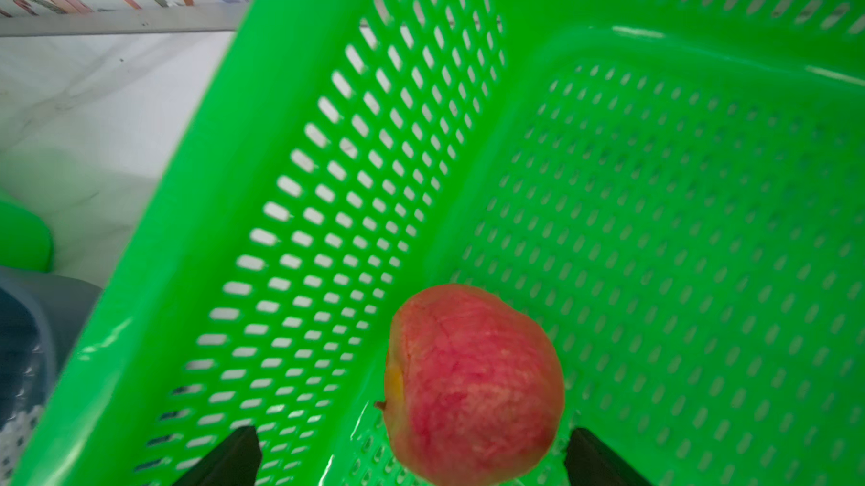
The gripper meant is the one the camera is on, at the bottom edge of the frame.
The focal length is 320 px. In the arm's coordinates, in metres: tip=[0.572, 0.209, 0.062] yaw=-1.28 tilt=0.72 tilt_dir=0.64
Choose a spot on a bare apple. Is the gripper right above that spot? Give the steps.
Bare apple: pixel (474, 386)
Going straight down, the gripper lands at: (413, 453)
Offset right in the image ≈ 0.020 m
Offset up in the image ≈ 0.021 m
Image right, in the arm's axes = (cos(yaw), sin(yaw)) = (cos(-1.28), sin(-1.28)) = (0.287, -0.958)
Image up, in the arm's axes = (-sin(yaw), cos(yaw)) = (0.958, 0.287)
Move = offset right × image right + offset up × image up = 0.020 × (0.287, -0.958) + 0.021 × (0.958, 0.287) = (0.026, -0.013) m
New position = tip + move = (0.572, 0.209) + (0.026, -0.013) = (0.598, 0.196) m
Length of the move = √(0.026² + (-0.013)²) = 0.029 m
Lined up (within 0.02 m)? 0.029 ≥ 0.02, so no
